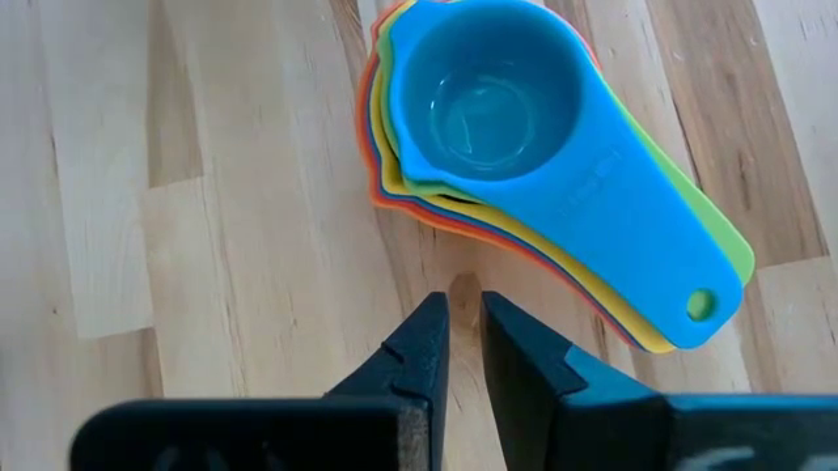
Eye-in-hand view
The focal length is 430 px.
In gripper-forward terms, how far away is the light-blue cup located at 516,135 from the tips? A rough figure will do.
5 centimetres
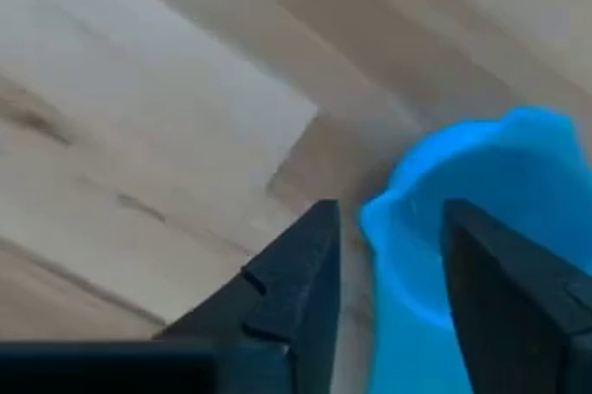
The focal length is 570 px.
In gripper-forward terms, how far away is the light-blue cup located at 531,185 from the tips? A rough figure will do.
4 centimetres
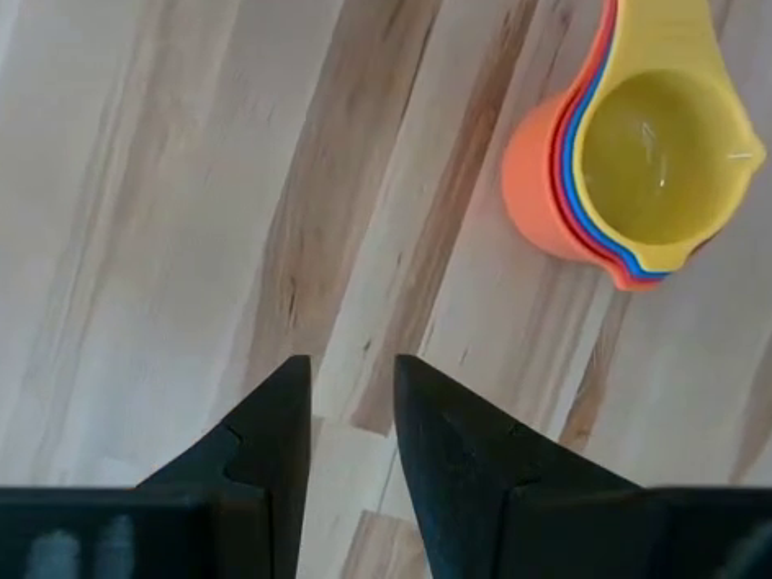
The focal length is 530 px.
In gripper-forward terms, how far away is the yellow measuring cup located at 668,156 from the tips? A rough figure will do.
14 centimetres
